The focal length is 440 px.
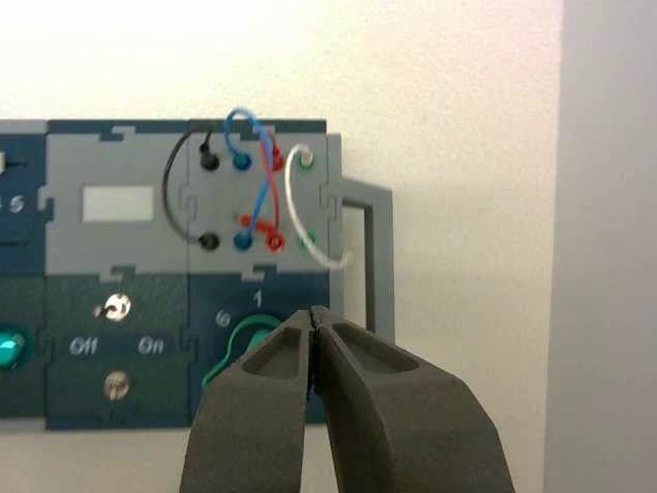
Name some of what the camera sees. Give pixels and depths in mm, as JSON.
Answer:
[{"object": "box", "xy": [111, 252], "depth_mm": 290}, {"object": "side wall", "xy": [645, 248], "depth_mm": 341}]

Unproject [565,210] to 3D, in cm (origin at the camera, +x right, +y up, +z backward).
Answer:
(21.4, 3.3, -41.7)

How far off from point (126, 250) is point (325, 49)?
255 mm

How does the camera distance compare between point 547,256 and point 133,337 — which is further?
point 547,256

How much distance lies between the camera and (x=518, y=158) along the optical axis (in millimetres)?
424

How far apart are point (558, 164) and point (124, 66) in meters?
0.409

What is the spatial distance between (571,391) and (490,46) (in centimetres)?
32.1

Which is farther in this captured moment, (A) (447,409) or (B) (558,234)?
(B) (558,234)

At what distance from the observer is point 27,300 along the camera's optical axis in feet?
0.923

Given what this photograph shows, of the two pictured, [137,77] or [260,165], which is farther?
[137,77]

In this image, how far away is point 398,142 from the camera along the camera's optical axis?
16.10 inches

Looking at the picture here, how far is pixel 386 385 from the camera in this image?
3.30 inches

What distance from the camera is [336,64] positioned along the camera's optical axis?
0.403 meters

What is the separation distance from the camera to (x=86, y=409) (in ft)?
0.937

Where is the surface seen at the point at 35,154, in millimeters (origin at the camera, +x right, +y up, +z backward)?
(-204, 64, -284)

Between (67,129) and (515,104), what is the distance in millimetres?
386

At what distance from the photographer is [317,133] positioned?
312 millimetres

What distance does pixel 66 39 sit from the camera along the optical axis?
370 mm
